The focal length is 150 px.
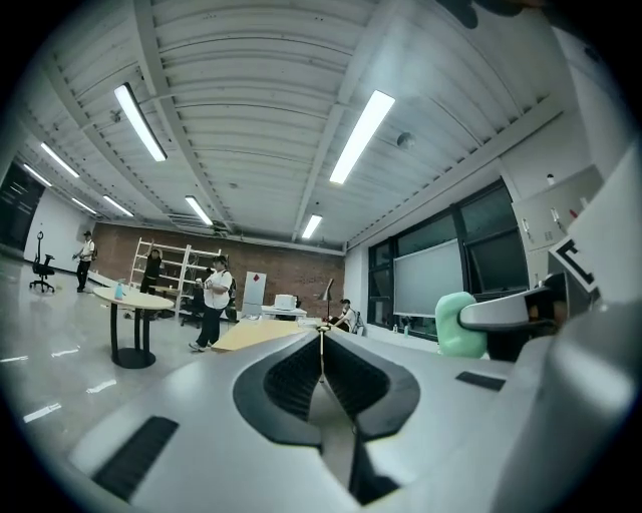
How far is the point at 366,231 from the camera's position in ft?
13.113

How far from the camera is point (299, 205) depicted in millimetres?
3170

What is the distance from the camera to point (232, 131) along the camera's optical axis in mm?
1458

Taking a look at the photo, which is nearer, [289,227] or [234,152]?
[234,152]

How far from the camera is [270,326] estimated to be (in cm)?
135.7

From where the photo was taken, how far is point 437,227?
247.6 cm

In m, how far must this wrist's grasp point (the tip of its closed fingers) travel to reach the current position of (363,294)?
4.294

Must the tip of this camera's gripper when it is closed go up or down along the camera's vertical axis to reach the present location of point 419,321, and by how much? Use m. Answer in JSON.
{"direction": "down", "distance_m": 1.221}

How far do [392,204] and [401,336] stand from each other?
8.549 feet

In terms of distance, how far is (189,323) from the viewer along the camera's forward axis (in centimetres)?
284.1

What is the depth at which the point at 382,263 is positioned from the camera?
152.22 inches

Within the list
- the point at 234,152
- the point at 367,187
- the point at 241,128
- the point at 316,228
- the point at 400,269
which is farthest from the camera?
the point at 316,228

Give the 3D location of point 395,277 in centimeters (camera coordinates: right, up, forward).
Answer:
(174.4, -47.8, 334.0)

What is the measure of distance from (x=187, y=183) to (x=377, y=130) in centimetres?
352.5

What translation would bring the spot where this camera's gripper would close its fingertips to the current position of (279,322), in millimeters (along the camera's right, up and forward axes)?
(-473, -674, 1467)

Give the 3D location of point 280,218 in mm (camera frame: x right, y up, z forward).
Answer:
(-1062, 985, 3806)

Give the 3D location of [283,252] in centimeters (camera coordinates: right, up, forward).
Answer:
(-124.1, 12.3, 488.1)

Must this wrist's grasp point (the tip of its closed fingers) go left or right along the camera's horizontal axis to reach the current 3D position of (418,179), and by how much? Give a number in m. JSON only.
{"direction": "right", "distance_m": 1.559}

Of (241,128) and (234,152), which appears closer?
(241,128)

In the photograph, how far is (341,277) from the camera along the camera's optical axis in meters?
5.301

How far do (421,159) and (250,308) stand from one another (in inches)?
185.00

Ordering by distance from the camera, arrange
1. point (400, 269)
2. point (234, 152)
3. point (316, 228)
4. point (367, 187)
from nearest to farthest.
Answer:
point (234, 152) < point (367, 187) < point (400, 269) < point (316, 228)

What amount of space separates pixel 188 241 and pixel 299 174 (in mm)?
4478

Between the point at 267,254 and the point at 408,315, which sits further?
the point at 267,254

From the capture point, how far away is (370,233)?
150.72 inches

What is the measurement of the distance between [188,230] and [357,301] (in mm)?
5803

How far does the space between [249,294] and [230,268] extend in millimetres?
1264
